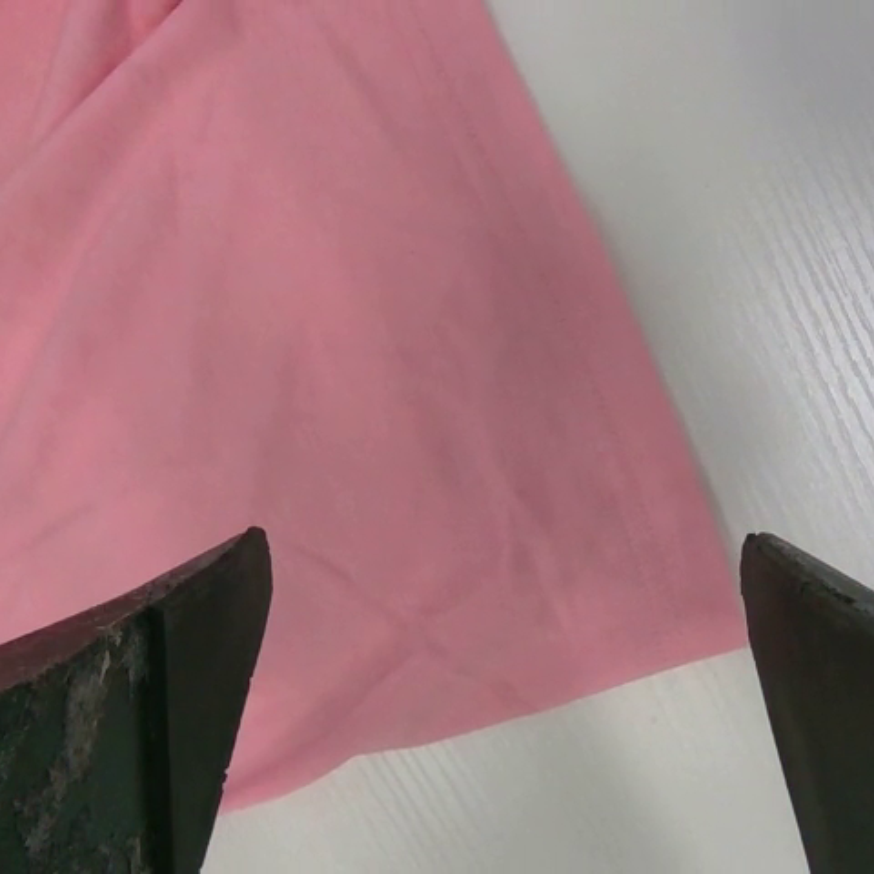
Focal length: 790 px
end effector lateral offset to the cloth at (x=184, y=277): left: 0.10 metres
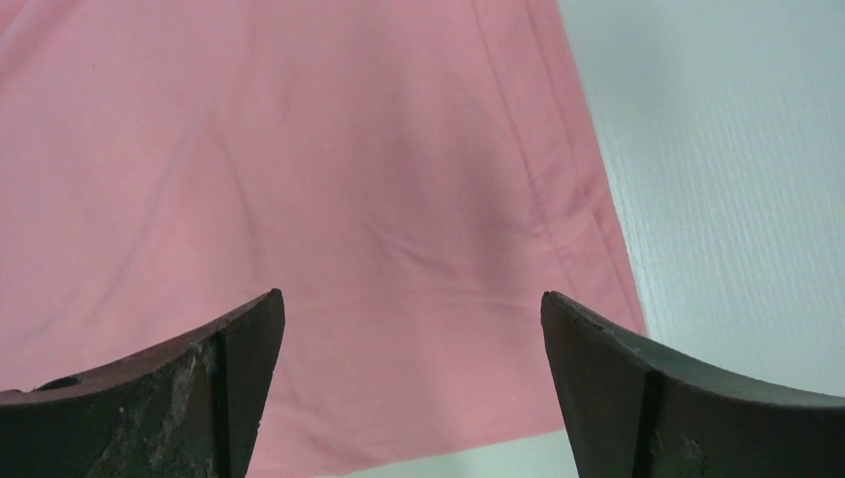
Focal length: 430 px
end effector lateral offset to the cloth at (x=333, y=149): left: 0.04 metres
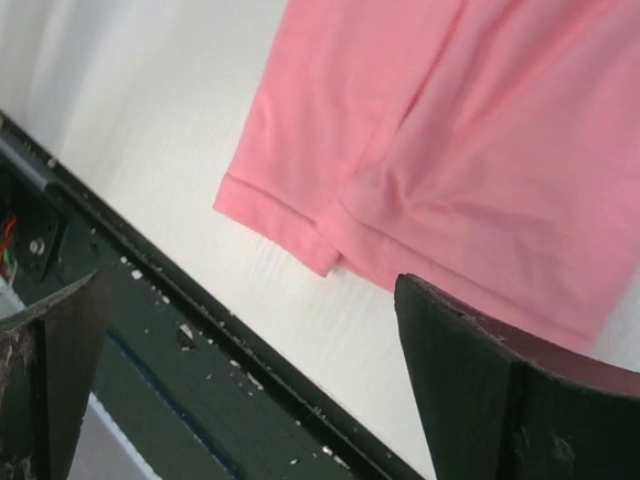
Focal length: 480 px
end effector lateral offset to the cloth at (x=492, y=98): right: 0.11 metres
